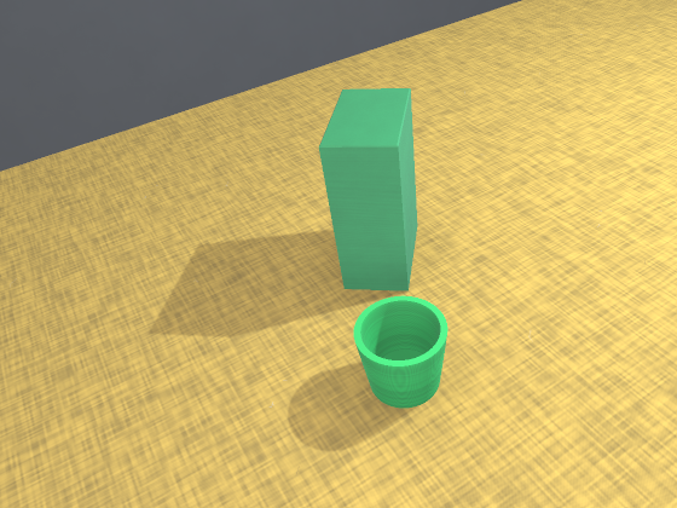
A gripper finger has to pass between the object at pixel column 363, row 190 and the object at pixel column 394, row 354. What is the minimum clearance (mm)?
47
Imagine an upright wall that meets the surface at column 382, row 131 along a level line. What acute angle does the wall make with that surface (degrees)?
90
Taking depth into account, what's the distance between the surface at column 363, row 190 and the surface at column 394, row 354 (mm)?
99
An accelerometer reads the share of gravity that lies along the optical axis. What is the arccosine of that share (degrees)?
51
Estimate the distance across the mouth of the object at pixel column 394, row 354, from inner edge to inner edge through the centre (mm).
43
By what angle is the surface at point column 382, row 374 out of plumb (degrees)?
6
